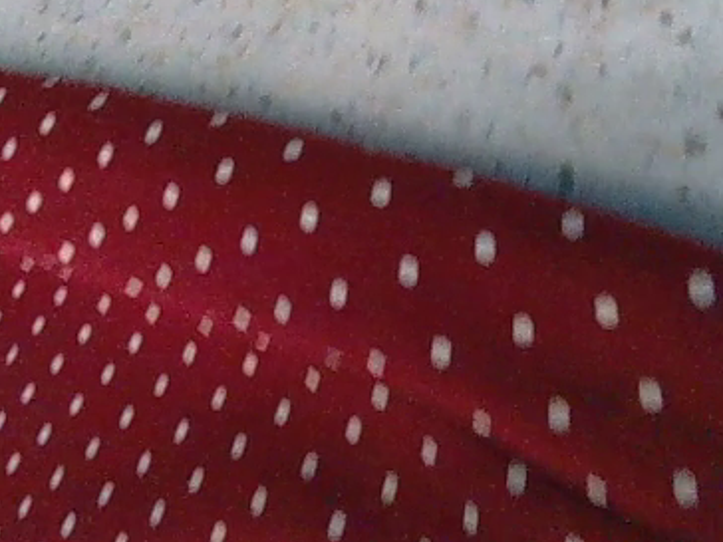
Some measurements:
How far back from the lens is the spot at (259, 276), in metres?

Approx. 0.134 m

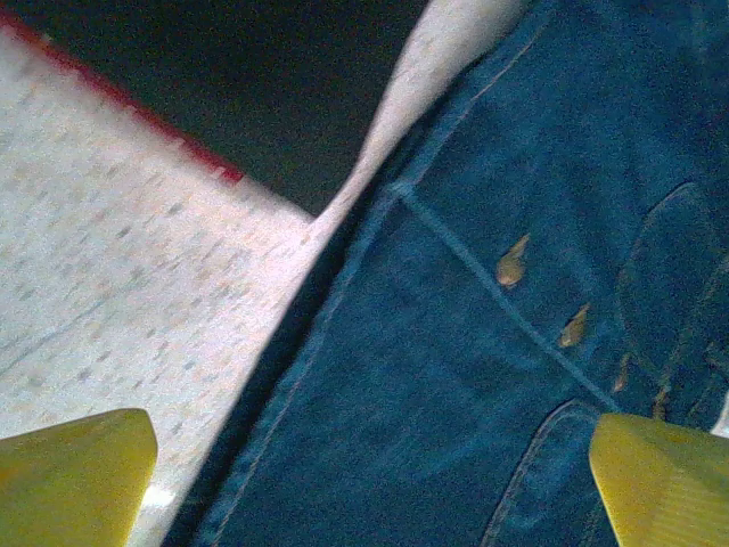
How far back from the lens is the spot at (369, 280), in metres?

Approx. 0.204 m

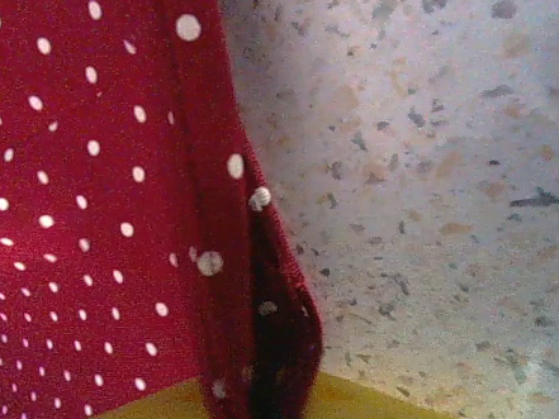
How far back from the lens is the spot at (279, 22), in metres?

Approx. 0.071 m

